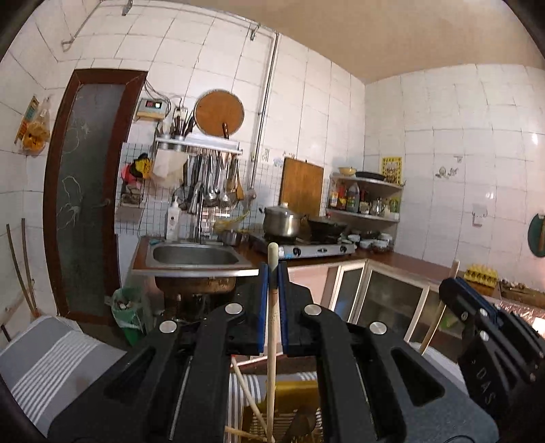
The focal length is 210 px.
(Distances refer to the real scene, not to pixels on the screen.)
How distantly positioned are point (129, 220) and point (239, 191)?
2.579 ft

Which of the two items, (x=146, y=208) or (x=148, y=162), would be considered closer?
(x=148, y=162)

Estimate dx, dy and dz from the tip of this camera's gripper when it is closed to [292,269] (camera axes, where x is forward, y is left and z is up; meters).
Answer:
(0.955, -0.107, -0.239)

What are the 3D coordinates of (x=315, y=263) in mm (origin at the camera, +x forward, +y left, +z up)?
(1195, -252, -272)

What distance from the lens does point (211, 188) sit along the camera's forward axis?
1299 millimetres

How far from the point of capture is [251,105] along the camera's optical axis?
144.3cm

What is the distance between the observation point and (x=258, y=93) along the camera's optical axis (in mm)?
1450

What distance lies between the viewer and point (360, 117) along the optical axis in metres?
2.09

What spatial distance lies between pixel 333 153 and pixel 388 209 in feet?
2.46

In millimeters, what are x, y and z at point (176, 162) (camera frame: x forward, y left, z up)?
(1119, 564, 324)

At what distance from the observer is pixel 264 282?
10.0cm

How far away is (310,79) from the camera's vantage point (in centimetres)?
167.8

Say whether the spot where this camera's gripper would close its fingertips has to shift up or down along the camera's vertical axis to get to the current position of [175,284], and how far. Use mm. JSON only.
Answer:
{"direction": "down", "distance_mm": 286}

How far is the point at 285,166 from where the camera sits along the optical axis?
1653 millimetres

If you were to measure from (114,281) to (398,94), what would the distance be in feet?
10.28

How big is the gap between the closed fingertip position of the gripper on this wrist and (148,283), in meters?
1.07

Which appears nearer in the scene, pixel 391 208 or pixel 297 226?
pixel 297 226

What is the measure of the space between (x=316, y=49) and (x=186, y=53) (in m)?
1.31

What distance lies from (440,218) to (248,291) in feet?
6.48

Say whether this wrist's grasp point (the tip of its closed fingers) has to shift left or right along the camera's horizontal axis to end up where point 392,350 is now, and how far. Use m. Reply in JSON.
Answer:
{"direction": "right", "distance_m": 0.041}

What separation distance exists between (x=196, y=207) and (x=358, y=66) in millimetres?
2226

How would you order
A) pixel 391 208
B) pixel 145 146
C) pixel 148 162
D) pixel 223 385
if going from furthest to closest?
pixel 391 208, pixel 145 146, pixel 148 162, pixel 223 385

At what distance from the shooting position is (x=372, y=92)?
6.629 ft

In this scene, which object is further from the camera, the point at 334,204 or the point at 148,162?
the point at 334,204

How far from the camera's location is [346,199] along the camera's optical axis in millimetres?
1900

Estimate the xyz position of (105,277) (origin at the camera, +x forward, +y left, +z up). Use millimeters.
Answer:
(1082, 1161, -420)

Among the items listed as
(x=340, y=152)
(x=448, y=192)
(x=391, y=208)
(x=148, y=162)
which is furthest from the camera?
(x=340, y=152)
